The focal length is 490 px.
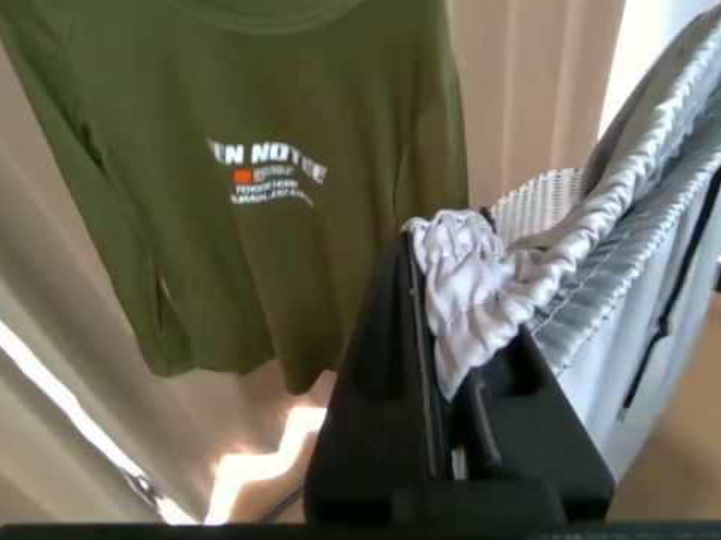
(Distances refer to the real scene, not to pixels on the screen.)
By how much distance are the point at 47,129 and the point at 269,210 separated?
0.821ft

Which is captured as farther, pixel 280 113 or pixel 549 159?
pixel 549 159

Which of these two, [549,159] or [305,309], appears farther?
[549,159]

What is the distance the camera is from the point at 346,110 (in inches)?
16.94

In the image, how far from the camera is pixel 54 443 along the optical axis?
0.720m

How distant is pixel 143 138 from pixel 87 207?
0.140 metres

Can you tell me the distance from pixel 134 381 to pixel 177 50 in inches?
21.27

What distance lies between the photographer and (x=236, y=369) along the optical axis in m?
0.771

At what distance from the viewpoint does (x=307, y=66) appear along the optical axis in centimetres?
41.6

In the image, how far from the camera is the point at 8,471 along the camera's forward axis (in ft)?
2.492

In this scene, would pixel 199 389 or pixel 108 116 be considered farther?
pixel 199 389

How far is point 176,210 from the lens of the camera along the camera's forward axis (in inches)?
22.59

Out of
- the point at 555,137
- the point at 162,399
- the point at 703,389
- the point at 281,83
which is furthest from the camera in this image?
the point at 555,137

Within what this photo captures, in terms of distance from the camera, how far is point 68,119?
0.535 metres

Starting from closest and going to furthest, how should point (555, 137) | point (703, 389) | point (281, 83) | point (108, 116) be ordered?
point (281, 83) → point (108, 116) → point (703, 389) → point (555, 137)

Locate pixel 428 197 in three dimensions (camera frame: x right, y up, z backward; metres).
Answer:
(0.063, 0.068, -0.452)

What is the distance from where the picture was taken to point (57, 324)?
2.150 ft

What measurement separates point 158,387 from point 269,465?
365 mm

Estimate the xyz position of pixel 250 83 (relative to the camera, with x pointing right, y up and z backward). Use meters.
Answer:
(-0.097, 0.166, -0.441)

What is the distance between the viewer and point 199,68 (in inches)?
17.54

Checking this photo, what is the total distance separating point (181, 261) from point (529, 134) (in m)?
0.856

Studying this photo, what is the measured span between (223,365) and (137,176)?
320mm

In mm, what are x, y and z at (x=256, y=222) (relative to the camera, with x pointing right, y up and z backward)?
(-113, 52, -543)
